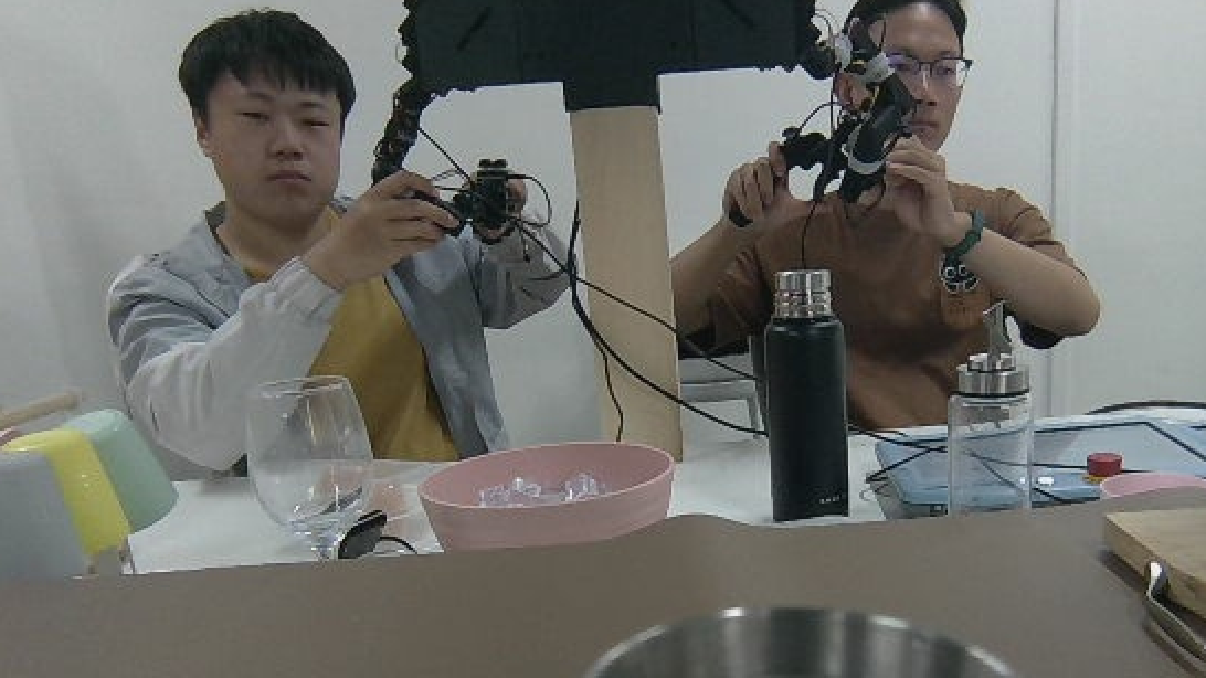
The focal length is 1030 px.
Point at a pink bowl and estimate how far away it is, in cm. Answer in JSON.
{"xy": [615, 467], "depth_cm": 86.0}
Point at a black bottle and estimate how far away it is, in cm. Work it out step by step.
Location: (805, 356)
Edge pixels: (767, 395), (844, 394)
Apparent size = √((844 − 767)² + (395 − 394)²) = 77 px
Actual size ≈ 6.8 cm
Distance from the camera = focal length × actual size ÷ apparent size = 1030 × 6.8 ÷ 77 = 91.0 cm
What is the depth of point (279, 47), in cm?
119.9
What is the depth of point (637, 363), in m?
1.158
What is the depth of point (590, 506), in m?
0.707
